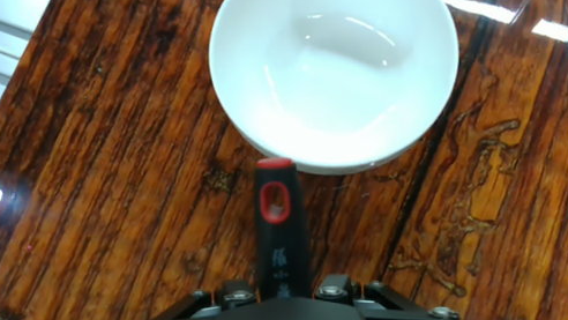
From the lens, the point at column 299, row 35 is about 38.7 cm away.
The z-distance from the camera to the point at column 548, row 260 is 35.6 cm.
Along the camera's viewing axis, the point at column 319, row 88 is 38.4 cm out.
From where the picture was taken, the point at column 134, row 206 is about 38.0 cm away.
